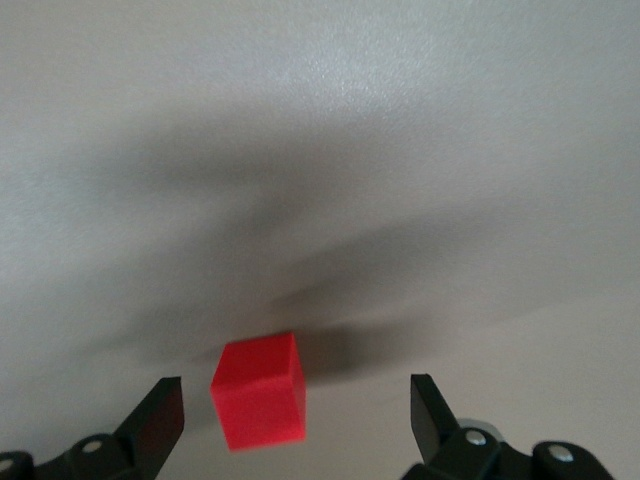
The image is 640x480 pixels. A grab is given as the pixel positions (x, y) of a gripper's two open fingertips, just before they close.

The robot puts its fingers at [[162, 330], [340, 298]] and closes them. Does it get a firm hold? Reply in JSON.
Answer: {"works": false, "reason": "misses"}

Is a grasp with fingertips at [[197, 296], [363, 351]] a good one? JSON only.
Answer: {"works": false, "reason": "slips"}

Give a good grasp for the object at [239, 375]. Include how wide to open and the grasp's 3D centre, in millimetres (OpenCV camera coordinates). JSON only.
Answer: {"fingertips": [[207, 390], [324, 368]], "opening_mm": 58, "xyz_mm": [-27, 66, 185]}

